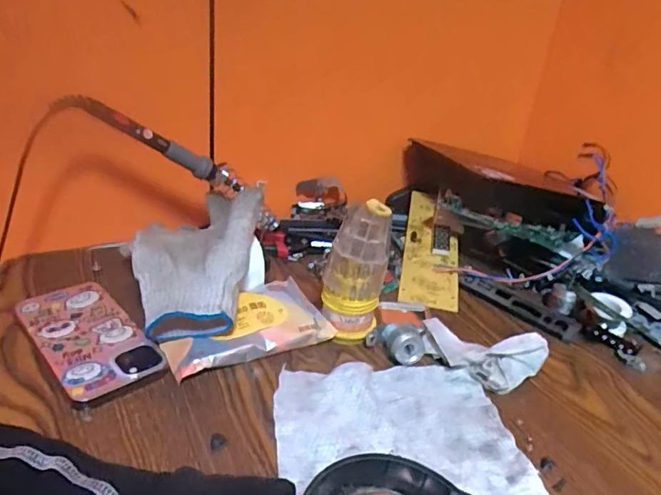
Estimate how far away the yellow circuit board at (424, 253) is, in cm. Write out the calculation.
Edge pixels: (426, 193), (412, 303)
Physical span across the line of sight: about 12.7 cm
Span in pixels = sqrt((426 - 412)^2 + (303 - 193)^2) = 111 px
Focal length: about 530 px
Distance = focal length * physical span / span in pixels = 530 * 12.7 / 111 = 60.6 cm
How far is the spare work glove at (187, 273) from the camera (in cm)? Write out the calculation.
Edge pixels: (210, 192), (210, 336)
Physical span across the line of sight: about 12.9 cm
Span in pixels = 336 - 192 = 144 px
Distance = focal length * physical span / span in pixels = 530 * 12.9 / 144 = 47.5 cm
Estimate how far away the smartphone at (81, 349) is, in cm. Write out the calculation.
Edge pixels: (59, 289), (123, 387)
Physical span across the line of sight: about 9.7 cm
Span in pixels = sqrt((123 - 59)^2 + (387 - 289)^2) = 117 px
Distance = focal length * physical span / span in pixels = 530 * 9.7 / 117 = 43.9 cm
